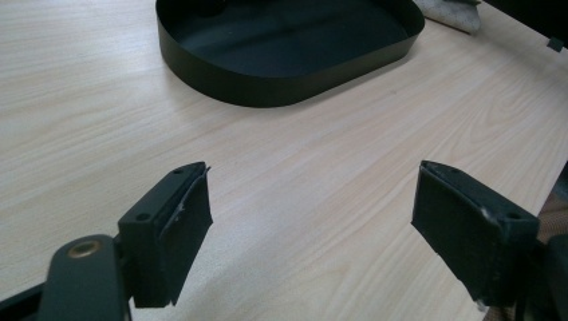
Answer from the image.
1. How much distance separates the camera from the surface at (335, 202)? No need to be exact. Use a full sentence.
The surface at (335, 202) lies at roughly 188 millimetres from the camera.
2. What's the z-distance of the surface at (19, 190) from the camera? No need to be exact. Use a full sentence.
The range from the camera to the surface at (19, 190) is 147 millimetres.
3. Can you tell me whether the surface at (295, 182) or the surface at (264, 43) is closer to the camera? Use a full sentence.
Of the two, the surface at (295, 182) and the surface at (264, 43), the one nearest the camera is the surface at (295, 182).
4. Camera-wise, the surface at (336, 84) or the surface at (306, 207), which is closer? Use a full sentence.
Checking the surface at (336, 84) against the surface at (306, 207), the one with less depth is the surface at (306, 207).
5. Find the real distance, not the image one, between the surface at (335, 202) and the surface at (306, 207). No need to be exact. Use a full sentence.
A straight line from the surface at (335, 202) to the surface at (306, 207) would be 21 millimetres long.
